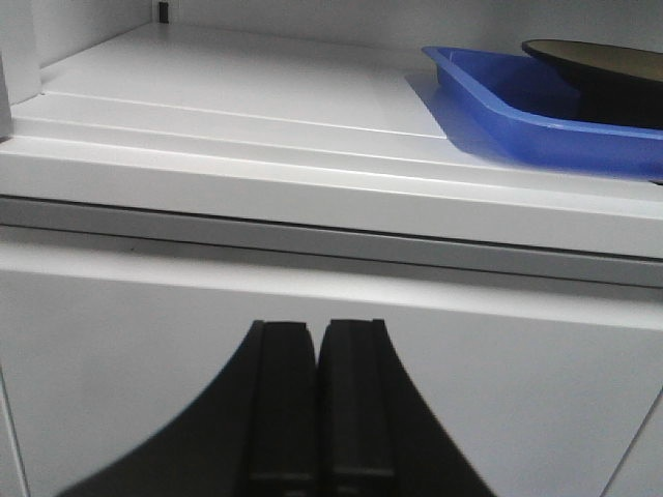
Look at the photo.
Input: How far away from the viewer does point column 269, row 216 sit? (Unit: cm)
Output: Maybe 27.0 centimetres.
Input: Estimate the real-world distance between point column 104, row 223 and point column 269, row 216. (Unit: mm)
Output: Best guess: 88 millimetres.
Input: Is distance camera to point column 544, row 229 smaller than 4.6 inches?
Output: No.
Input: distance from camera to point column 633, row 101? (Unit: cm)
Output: Point column 633, row 101 sits about 33.7 centimetres away.
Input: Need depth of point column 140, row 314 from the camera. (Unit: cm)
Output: It's roughly 29.6 centimetres from the lens.
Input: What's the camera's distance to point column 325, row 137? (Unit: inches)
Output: About 12.5 inches.
